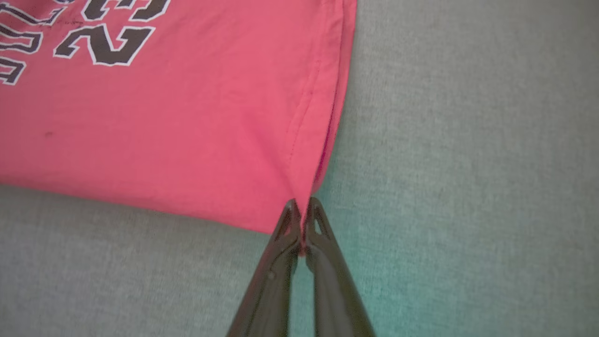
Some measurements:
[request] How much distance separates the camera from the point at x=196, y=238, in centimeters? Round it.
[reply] 13 cm or so.
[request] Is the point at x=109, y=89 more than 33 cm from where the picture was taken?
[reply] No.
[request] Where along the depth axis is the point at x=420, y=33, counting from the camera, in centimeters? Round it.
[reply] 17 cm from the camera.
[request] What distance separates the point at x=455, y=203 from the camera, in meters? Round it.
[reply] It's roughly 0.13 m from the lens.
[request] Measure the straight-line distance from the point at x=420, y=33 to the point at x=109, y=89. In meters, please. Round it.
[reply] 0.23 m or so.
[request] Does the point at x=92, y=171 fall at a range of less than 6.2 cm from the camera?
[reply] No.
